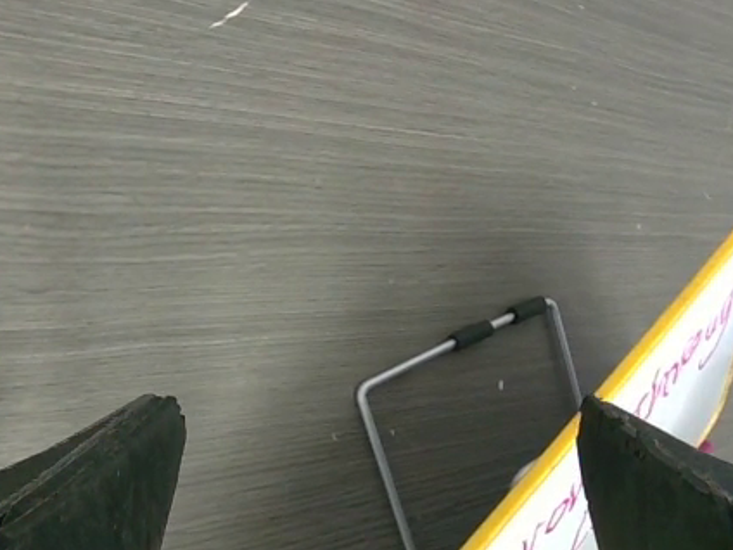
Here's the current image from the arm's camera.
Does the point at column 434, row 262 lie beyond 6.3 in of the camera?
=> Yes
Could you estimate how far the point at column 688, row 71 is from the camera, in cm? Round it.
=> 53 cm
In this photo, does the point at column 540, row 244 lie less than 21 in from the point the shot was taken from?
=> Yes
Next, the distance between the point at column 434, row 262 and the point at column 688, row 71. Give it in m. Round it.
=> 0.31 m
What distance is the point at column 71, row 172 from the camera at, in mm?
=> 276 mm
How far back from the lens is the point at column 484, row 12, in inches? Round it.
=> 16 in
